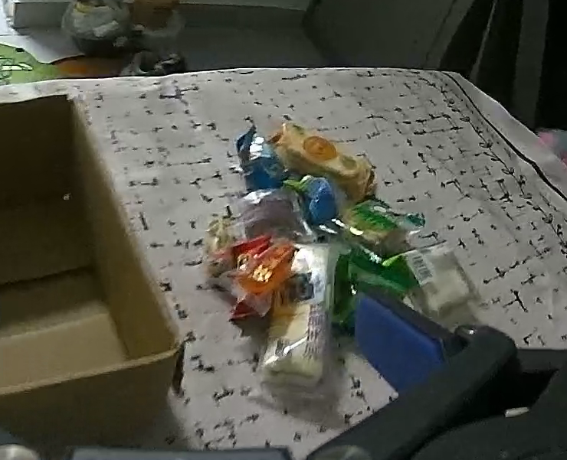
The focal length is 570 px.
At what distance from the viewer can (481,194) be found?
1.965ft

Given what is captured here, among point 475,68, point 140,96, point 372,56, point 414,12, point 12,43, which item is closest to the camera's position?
point 140,96

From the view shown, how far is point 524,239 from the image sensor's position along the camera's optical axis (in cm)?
56.9

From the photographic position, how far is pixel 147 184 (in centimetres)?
46.4

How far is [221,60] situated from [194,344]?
1.223 meters

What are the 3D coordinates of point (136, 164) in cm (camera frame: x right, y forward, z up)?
(-12.5, 47.3, 5.5)

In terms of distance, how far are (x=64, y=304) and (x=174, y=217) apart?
127mm

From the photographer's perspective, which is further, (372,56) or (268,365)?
(372,56)

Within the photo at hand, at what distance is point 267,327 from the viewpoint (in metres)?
0.410

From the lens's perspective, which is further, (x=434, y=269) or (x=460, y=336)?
(x=434, y=269)

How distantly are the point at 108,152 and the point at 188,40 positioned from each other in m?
1.106

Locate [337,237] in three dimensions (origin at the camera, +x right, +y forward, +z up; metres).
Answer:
(0.045, 0.471, -0.007)

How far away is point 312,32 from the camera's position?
1.751 metres

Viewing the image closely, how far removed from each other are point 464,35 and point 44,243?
78.9cm

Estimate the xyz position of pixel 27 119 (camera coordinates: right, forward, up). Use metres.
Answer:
(-0.167, 0.343, 0.072)

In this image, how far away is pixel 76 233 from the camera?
38.7 cm

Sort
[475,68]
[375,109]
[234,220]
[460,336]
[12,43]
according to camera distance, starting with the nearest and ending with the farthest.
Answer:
[460,336], [234,220], [375,109], [475,68], [12,43]

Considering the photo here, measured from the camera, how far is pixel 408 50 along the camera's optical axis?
4.720ft

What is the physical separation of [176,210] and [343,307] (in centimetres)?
15.4

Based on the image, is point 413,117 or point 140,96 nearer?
point 140,96

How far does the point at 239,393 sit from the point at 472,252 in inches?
10.95

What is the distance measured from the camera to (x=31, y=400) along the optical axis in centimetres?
22.6

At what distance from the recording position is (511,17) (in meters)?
0.703
